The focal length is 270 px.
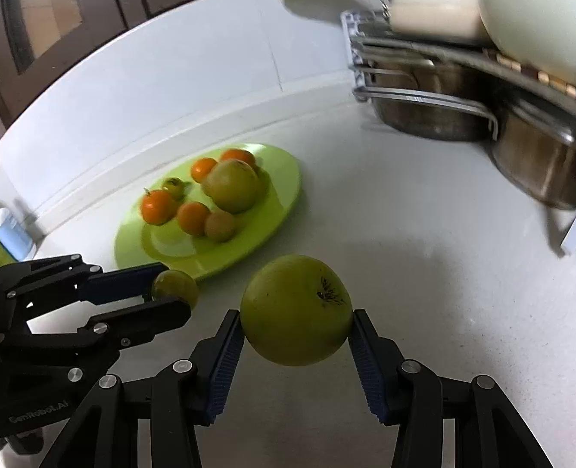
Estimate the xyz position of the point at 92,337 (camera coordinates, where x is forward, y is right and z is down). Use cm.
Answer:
(8.3, -8.2, 4.2)

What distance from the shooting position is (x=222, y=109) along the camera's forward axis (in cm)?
38.9

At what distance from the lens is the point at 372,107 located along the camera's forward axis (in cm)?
39.2

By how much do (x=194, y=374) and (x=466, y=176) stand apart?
28.8 centimetres

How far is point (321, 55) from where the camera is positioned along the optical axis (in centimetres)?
36.6

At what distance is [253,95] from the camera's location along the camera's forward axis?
390 mm

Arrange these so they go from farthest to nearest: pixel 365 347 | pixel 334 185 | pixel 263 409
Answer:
pixel 334 185, pixel 263 409, pixel 365 347

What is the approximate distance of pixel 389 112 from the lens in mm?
305

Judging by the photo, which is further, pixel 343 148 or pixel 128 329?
pixel 343 148

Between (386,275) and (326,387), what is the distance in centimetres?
8.7

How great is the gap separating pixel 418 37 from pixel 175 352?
38.5 cm

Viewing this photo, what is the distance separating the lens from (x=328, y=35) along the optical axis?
34.2cm

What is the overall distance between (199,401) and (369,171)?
258 millimetres

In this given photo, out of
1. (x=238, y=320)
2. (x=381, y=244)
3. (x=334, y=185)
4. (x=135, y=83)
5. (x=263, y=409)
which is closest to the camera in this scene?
(x=238, y=320)

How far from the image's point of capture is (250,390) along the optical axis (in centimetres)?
14.0

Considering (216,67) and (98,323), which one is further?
(216,67)

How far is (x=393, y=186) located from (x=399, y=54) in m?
0.158

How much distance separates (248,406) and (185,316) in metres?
0.067

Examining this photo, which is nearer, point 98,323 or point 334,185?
point 98,323

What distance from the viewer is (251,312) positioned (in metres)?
0.099

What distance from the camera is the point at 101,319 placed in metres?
0.094

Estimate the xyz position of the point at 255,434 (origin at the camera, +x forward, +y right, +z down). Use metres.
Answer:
(0.120, -0.020, 0.114)

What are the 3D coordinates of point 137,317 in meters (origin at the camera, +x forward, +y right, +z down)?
(0.105, -0.071, 0.038)
